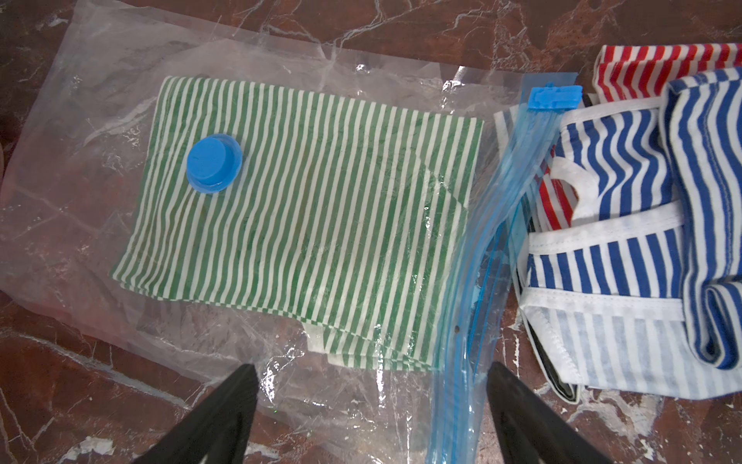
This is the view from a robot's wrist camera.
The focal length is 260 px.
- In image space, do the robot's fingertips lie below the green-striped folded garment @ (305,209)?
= yes
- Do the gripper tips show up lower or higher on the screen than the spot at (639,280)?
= lower
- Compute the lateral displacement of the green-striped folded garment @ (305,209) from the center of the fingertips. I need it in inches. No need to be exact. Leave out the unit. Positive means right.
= -2
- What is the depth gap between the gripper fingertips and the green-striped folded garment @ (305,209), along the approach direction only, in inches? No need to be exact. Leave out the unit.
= 6
